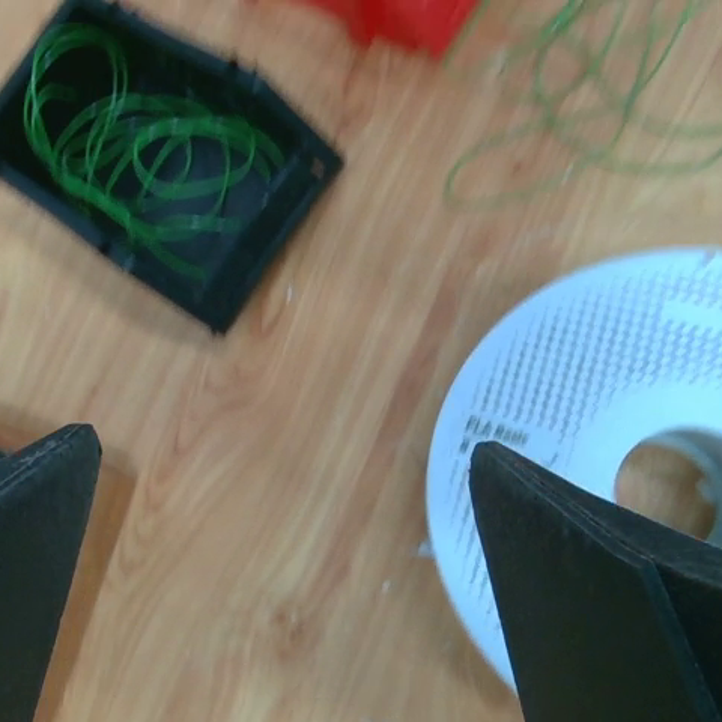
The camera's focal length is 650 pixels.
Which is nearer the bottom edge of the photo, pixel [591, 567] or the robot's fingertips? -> pixel [591, 567]
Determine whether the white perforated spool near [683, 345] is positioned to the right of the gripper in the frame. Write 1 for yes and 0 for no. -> 1
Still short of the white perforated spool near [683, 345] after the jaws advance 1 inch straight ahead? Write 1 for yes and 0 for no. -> 1
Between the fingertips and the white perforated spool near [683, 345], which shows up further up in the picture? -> the white perforated spool near [683, 345]
